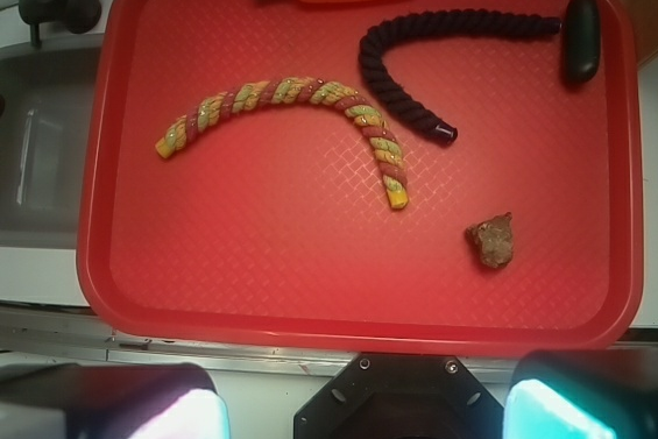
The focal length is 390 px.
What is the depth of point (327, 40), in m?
0.29
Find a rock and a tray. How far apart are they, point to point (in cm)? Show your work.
Rock: at (492, 241), depth ≈ 25.7 cm
Tray: at (351, 311), depth ≈ 28.1 cm
Gap across the image ≈ 10.8 cm
Depth gap = 28.1 - 25.7 = 2.4 cm
Straight-line distance = √(gap across the image² + depth gap²) = √(10.8² + 2.4²) = 11.1 cm
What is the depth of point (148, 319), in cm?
27.2
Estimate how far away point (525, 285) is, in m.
0.28
